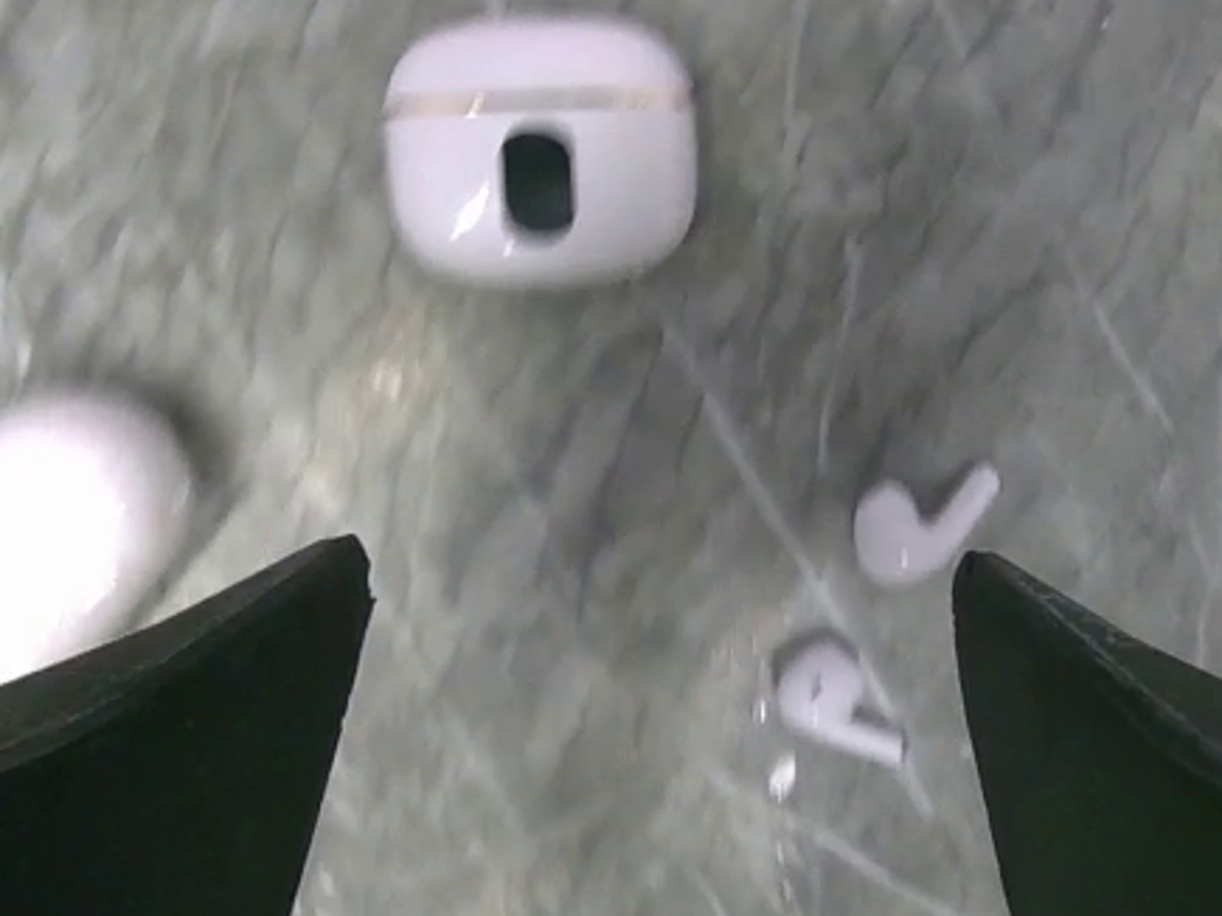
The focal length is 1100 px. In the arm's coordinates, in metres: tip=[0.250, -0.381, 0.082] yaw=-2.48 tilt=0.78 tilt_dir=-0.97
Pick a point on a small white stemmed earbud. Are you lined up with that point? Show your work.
Small white stemmed earbud: pixel (903, 549)
Spot straight below the gripper: (651, 495)
Error right in the image ~ 0.048 m
Error up in the image ~ -0.008 m
Image right, in the arm's axes = (cos(yaw), sin(yaw)) = (cos(-2.48), sin(-2.48)) = (-0.789, -0.614)
Image up, in the arm's axes = (-sin(yaw), cos(yaw)) = (0.614, -0.789)
Move = error right * image right + error up * image up = 0.048 * (-0.789, -0.614) + (-0.008) * (0.614, -0.789) = (-0.043, -0.023) m
Goal = tip + move = (0.250, -0.381) + (-0.043, -0.023) = (0.207, -0.404) m
Distance to move = sqrt((-0.043)**2 + (-0.023)**2) = 0.049 m
Lined up (within 0.02 m)? 0.049 >= 0.02, so no
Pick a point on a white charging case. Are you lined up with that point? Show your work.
White charging case: pixel (540, 133)
Spot straight below the gripper: (651, 495)
Error right in the image ~ -0.019 m
Error up in the image ~ 0.065 m
Image right, in the arm's axes = (cos(yaw), sin(yaw)) = (cos(-2.48), sin(-2.48)) = (-0.789, -0.614)
Image up, in the arm's axes = (-sin(yaw), cos(yaw)) = (0.614, -0.789)
Move = error right * image right + error up * image up = -0.019 * (-0.789, -0.614) + 0.065 * (0.614, -0.789) = (0.055, -0.040) m
Goal = tip + move = (0.250, -0.381) + (0.055, -0.040) = (0.305, -0.421) m
Distance to move = sqrt(0.055**2 + (-0.040)**2) = 0.068 m
Lined up (within 0.02 m)? 0.068 >= 0.02, so no
